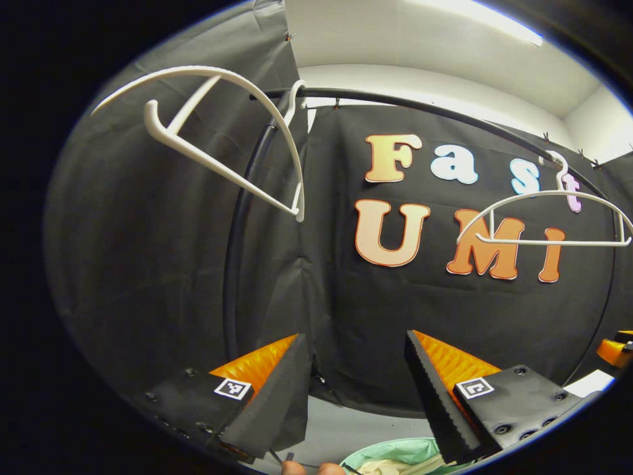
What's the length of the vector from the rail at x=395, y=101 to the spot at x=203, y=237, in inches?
Somewhere around 20.2 inches.
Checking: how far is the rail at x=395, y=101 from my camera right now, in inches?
I'd say 8.0 inches.
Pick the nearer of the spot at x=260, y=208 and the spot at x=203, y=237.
The spot at x=203, y=237 is the nearer one.
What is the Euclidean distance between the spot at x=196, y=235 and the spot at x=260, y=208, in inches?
Approximately 11.0 inches.
